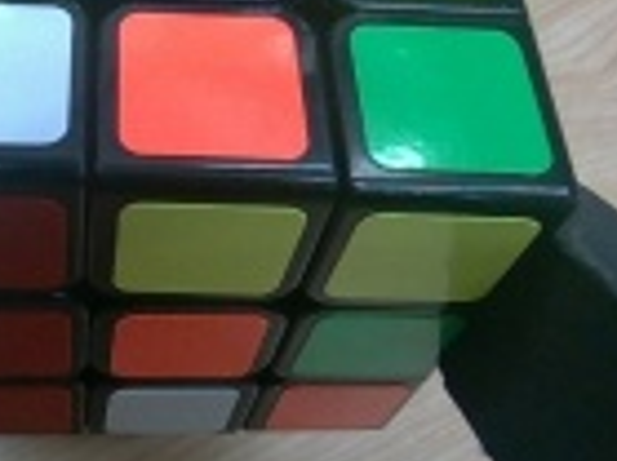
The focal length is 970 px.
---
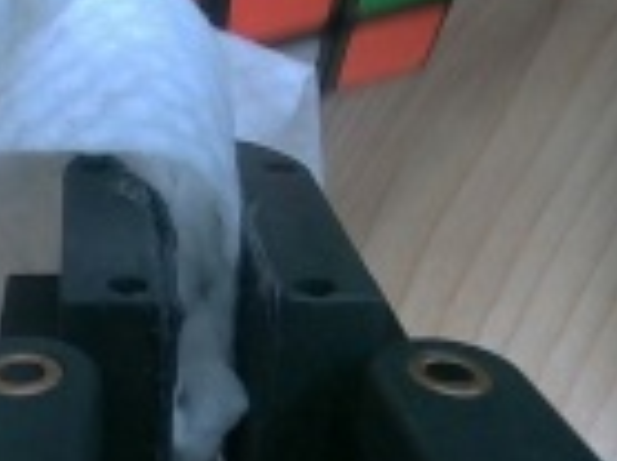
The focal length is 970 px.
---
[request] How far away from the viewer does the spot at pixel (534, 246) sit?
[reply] 0.209 m.
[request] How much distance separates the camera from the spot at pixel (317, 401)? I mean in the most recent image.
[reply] 0.071 m.
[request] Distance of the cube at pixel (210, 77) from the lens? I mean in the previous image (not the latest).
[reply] 0.080 m.
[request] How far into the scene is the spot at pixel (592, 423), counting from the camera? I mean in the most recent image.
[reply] 0.190 m.
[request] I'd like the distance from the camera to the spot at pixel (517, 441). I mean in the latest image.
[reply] 0.059 m.
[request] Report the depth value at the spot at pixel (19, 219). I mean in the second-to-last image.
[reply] 0.076 m.
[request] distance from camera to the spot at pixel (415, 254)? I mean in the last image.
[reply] 0.203 m.
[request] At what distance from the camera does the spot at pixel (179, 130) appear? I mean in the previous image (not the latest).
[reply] 0.077 m.
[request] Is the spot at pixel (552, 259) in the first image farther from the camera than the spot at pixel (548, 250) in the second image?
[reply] No.
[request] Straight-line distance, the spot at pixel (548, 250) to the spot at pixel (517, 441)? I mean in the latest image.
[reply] 0.155 m.
